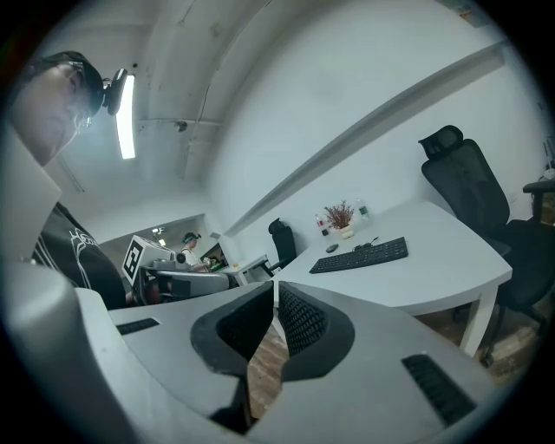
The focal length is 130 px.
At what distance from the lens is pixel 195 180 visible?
9.591 ft

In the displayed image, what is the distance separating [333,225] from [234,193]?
1701 mm

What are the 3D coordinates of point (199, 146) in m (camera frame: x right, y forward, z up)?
(-1.507, 2.102, 1.394)

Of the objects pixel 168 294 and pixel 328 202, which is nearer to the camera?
pixel 168 294

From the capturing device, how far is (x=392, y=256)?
35.9 cm

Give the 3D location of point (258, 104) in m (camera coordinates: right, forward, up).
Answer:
(-0.230, 1.279, 1.398)

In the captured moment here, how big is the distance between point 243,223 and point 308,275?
1.988 meters

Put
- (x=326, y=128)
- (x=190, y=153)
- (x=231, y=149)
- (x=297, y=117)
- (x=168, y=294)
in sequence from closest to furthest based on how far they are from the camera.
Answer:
(x=168, y=294), (x=326, y=128), (x=297, y=117), (x=231, y=149), (x=190, y=153)

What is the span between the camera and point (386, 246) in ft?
1.412

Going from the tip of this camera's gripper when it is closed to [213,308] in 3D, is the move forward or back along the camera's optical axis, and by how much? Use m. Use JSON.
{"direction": "back", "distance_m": 0.051}

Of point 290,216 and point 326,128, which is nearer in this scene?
point 326,128

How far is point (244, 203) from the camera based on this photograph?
1968 millimetres

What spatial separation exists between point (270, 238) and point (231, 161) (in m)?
1.371

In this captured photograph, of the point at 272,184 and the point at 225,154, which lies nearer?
the point at 272,184

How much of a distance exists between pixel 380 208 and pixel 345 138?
68.4 centimetres

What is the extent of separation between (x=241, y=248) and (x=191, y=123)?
8.362ft

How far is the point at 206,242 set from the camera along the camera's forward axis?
3.560 m

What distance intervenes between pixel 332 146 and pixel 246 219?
177.9 centimetres

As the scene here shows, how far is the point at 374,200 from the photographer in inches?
38.34

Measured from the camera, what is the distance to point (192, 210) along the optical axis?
2648 millimetres

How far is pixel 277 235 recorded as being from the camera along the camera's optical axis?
1724mm

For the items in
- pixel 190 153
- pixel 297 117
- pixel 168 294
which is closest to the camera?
pixel 168 294

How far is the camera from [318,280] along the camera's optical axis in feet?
1.719

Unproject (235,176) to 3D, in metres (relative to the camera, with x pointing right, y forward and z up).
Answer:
(-0.668, 1.959, 0.683)

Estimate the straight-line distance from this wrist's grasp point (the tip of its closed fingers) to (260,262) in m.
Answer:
1.955

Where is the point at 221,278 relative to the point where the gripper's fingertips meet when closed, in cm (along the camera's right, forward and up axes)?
(-5.6, 2.7, -1.3)

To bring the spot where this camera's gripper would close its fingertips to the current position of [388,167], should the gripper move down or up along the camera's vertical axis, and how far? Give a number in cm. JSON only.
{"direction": "up", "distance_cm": 47.1}
